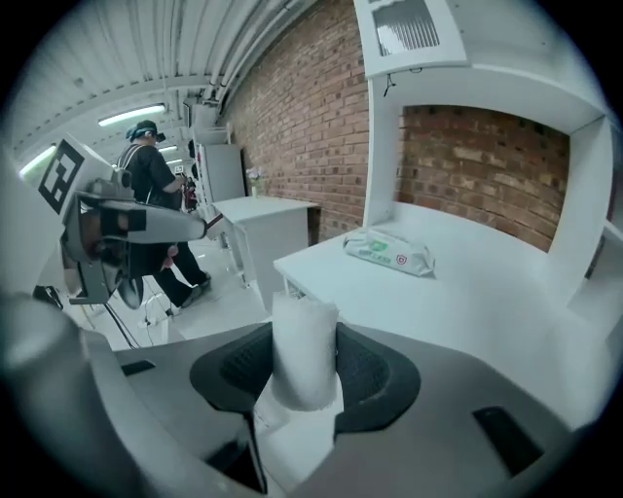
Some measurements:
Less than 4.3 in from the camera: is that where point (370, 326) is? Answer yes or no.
No
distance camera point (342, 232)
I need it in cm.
The depth is 98 cm.
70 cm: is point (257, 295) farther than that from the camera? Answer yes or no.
Yes
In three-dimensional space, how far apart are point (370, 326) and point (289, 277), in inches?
About 6 in.
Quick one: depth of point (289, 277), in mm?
It's 277 mm away.
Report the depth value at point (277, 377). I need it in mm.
Roughly 90 mm from the viewpoint.
